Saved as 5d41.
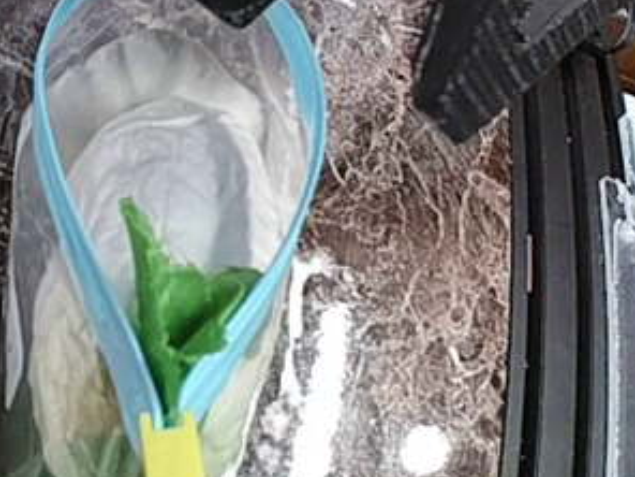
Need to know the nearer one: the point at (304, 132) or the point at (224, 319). the point at (224, 319)
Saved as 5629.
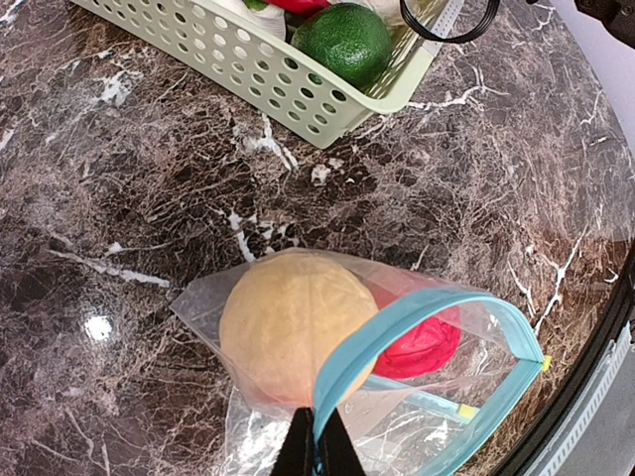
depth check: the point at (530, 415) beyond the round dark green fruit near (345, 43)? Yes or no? yes
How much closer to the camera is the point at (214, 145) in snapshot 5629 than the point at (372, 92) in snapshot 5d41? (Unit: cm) 13.3 cm
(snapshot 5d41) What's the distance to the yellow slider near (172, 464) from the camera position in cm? about 9.7 cm
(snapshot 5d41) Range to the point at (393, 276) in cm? about 30.6 cm
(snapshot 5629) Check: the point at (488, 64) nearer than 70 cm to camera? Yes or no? yes
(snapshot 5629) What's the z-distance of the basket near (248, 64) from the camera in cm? about 17.3 cm
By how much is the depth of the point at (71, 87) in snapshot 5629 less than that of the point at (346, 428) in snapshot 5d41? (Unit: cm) 8.6 cm
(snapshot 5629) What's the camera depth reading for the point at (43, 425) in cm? about 15.6 cm
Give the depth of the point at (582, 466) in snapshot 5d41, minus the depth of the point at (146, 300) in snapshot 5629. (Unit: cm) 11.1 cm
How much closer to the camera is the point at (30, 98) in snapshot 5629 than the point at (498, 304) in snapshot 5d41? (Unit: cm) 14.6 cm
